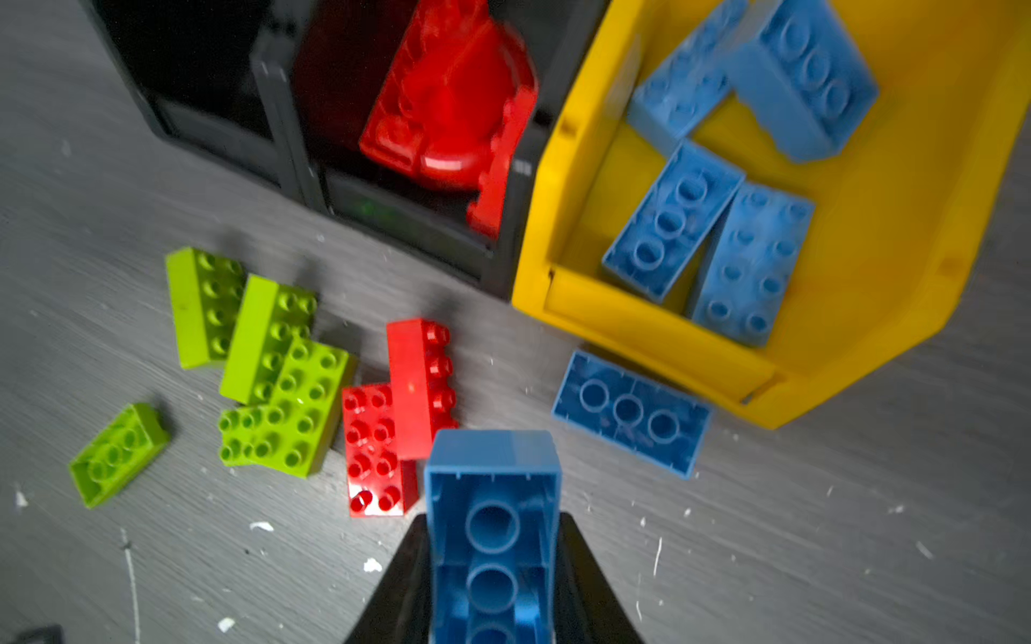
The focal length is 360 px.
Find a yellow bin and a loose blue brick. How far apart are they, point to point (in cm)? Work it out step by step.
Yellow bin: at (642, 348), depth ≈ 15.1 cm
Loose blue brick: at (630, 412), depth ≈ 16.9 cm
Difference across the image ≈ 2.9 cm
Depth difference = 16.9 - 15.1 = 1.8 cm
Total distance = √(difference across the image² + depth difference²) = √(2.9² + 1.8²) = 3.4 cm
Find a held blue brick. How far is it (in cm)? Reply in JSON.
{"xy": [492, 474], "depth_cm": 8.5}
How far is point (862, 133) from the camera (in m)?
0.15
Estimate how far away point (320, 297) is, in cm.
22.3
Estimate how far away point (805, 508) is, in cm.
16.6
